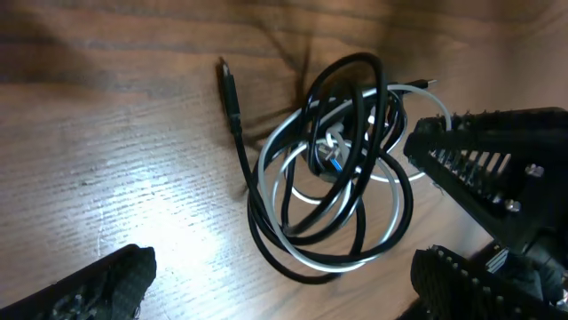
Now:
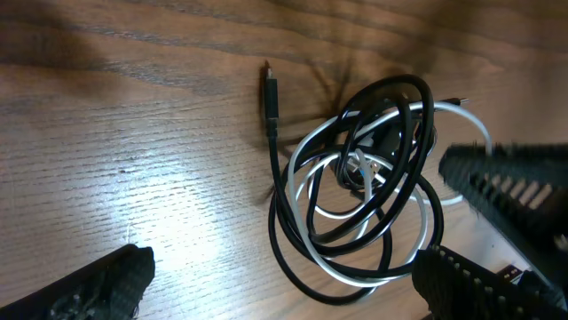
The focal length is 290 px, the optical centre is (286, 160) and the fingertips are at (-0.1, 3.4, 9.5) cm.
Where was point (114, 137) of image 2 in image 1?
[68, 150]
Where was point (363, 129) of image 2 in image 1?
[327, 115]
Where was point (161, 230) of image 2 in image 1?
[135, 239]
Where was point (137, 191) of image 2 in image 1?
[102, 202]
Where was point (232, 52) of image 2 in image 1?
[184, 51]
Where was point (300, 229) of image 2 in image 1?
[273, 224]
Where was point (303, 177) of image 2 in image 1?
[278, 171]
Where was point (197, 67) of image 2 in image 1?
[149, 69]
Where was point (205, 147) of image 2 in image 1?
[169, 150]
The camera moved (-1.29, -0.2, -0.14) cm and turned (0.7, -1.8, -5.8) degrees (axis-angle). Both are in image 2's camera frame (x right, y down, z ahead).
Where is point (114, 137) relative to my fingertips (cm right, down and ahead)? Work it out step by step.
Same point in image 1: (68, 150)
Lens distortion: small
With the camera's turn undone = (68, 150) rotated by (-0.7, 1.8, 5.8) degrees = (84, 133)
Shift in x = 84 - 114 = -30 px
Pixels from centre = 84 - 286 = -202 px
Depth = (focal length * move right - pixels from centre * move ahead) / shift = (290 * (-1.29) - (-202) * (-0.14)) / (-30) = (-374.1 - 28.28) / (-30) = -402.38 / (-30) = 13.4 cm
Right of the camera: about -8.1 cm
Down from the camera: about -1.1 cm
From the fingertips = (right, down, depth) - fingertips = (-8.1, -1.1, 13.4) - (-0.1, 3.4, 9.5) = (-8.0, -4.5, 3.9) cm
Between the fingers? no
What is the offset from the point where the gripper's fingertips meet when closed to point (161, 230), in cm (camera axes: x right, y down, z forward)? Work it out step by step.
Same point in image 1: (135, 239)
Lens distortion: small, but the point shifts too little to triangulate reliably
Depth by eye: about 16.6 cm
Right of the camera = (x - centre x) * depth / focal length = (161 - 286) * 16.6 / 290 = -7.2 cm
Down from the camera = (y - centre y) * depth / focal length = (230 - 160) * 16.6 / 290 = 4.0 cm
From the fingertips = (right, down, depth) - fingertips = (-7.2, 4.0, 16.6) - (-0.1, 3.4, 9.5) = (-7.1, 0.6, 7.1) cm
Between the fingers? no
